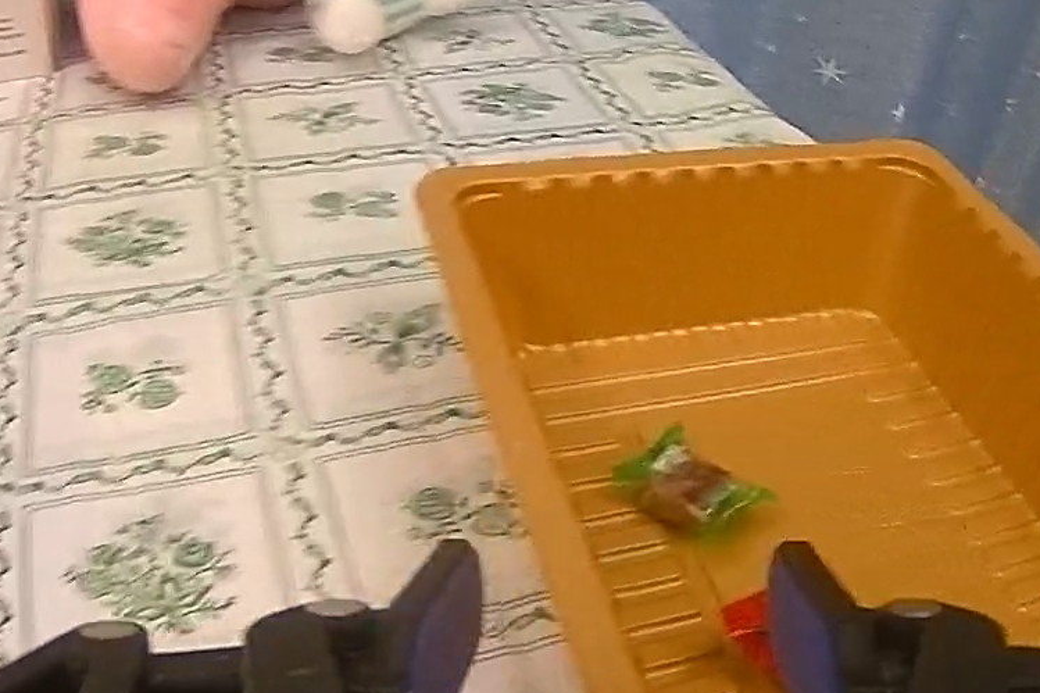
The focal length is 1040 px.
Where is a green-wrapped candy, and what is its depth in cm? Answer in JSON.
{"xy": [693, 490], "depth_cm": 31.3}
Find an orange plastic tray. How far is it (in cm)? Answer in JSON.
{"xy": [950, 227], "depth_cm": 38.7}
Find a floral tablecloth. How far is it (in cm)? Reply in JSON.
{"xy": [172, 296], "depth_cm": 37.0}
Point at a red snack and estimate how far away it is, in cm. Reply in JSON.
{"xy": [737, 625], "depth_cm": 27.6}
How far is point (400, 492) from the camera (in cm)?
31.6
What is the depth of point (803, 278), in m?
0.407
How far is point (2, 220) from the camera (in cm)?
39.5
